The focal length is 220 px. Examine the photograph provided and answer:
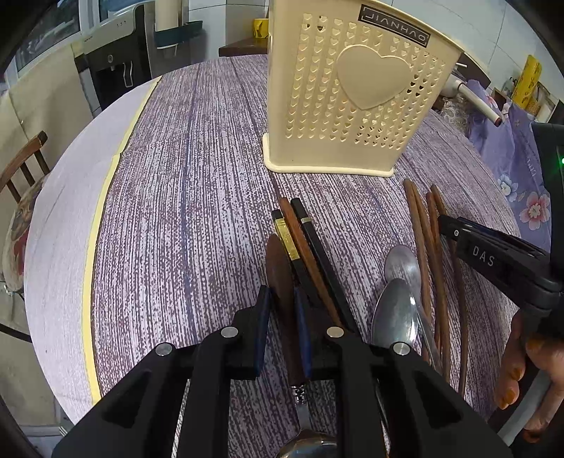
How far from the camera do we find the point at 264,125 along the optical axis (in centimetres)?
21.9

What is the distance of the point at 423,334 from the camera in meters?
0.12

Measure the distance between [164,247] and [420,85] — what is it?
0.22 metres

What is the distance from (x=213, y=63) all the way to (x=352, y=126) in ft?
1.41

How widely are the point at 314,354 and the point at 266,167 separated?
0.515ft

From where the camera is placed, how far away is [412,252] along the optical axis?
0.456ft

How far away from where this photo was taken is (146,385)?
46 millimetres

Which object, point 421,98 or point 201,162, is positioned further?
point 201,162

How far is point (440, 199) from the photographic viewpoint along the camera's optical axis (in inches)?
7.19

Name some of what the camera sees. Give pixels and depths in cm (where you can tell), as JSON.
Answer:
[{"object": "chair", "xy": [21, 165]}, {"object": "cream perforated utensil holder", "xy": [356, 94], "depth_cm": 11.8}, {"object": "yellow band", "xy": [94, 225]}, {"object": "spoon", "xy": [280, 278], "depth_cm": 12.1}]

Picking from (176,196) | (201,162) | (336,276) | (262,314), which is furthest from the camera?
(201,162)

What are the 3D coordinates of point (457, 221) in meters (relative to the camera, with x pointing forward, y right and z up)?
(0.137, 0.147, 0.012)

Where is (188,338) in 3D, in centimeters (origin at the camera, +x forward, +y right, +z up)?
(11.0, -5.6, -6.0)

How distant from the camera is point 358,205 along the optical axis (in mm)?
171

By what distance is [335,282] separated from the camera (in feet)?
0.43

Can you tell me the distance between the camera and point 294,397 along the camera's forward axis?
9.7 cm

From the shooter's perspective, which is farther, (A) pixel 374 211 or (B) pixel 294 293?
(A) pixel 374 211

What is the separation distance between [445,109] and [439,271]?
2.324 feet
